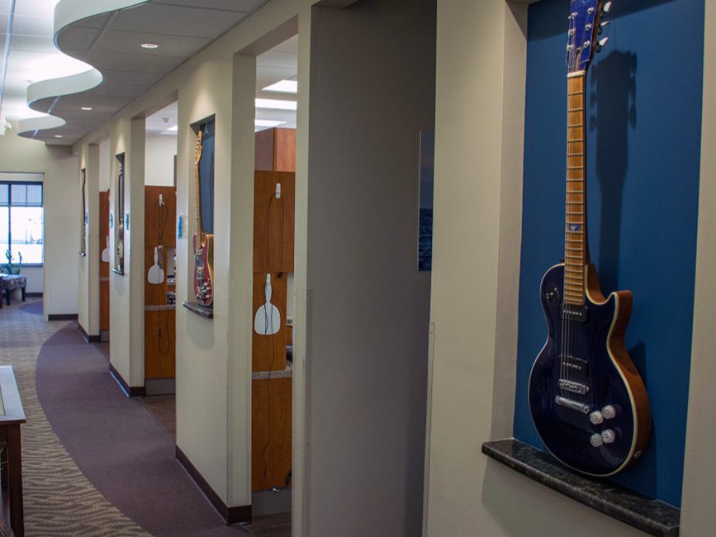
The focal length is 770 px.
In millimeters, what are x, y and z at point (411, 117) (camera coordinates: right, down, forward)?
(258, -726, 3715)

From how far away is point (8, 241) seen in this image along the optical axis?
650 inches

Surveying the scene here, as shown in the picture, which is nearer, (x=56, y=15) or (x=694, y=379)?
(x=694, y=379)

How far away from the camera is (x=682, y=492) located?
5.44ft

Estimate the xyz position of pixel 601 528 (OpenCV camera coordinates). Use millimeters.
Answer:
(591, 631, 1885)

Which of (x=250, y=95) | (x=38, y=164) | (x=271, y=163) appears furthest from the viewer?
(x=38, y=164)

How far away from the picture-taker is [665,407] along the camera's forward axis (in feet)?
5.96

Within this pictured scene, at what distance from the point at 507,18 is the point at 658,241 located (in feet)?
2.70

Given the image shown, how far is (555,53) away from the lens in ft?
7.16

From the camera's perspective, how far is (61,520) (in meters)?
4.44

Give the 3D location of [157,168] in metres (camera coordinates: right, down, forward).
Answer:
(-3.27, -1.62, 12.46)

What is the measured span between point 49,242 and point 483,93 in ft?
37.4

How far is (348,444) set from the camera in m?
3.63

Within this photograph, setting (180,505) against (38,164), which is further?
(38,164)

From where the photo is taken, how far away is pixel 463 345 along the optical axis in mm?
2424

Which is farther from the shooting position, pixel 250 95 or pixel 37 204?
pixel 37 204

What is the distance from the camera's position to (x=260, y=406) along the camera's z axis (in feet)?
15.1

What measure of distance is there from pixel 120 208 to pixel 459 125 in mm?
6383

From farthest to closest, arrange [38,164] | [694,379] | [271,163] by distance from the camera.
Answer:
[38,164] > [271,163] > [694,379]

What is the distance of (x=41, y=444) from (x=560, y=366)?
4988 mm

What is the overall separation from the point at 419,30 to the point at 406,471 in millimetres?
2148

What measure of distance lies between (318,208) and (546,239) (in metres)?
1.46

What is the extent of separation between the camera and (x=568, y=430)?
1995 millimetres
